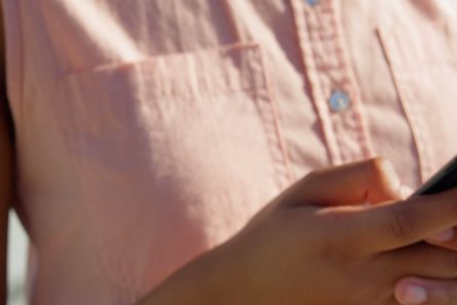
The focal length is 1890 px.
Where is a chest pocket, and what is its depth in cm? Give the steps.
Location: (171, 155)
Edges: (104, 267), (243, 44)
Size in the image = sqrt((243 - 104)^2 + (267 - 44)^2) = 263 px
Actual size: about 14.0 cm
Distance = focal length * actual size / size in the image = 1890 * 14.0 / 263 = 100.6 cm
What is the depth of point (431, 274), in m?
0.91
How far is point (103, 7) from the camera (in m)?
1.01
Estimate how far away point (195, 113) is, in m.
1.00
